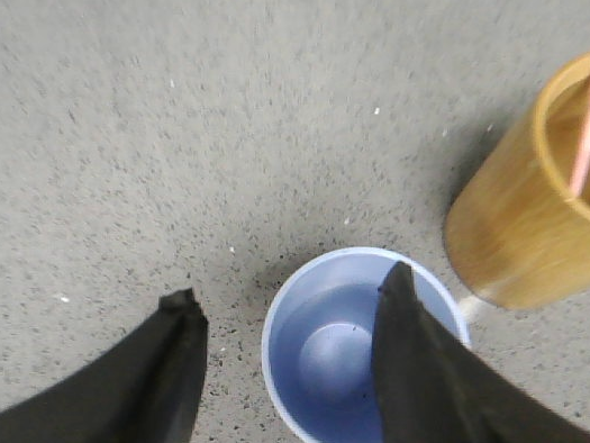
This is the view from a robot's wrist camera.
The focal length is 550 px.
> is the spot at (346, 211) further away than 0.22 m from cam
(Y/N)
Y
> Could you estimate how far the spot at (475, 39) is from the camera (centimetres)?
37.0 cm
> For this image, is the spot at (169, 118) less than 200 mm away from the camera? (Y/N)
N
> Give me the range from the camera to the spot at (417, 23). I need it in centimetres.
37.4 cm
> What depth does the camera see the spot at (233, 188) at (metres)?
0.338 m
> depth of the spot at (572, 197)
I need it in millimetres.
194 mm
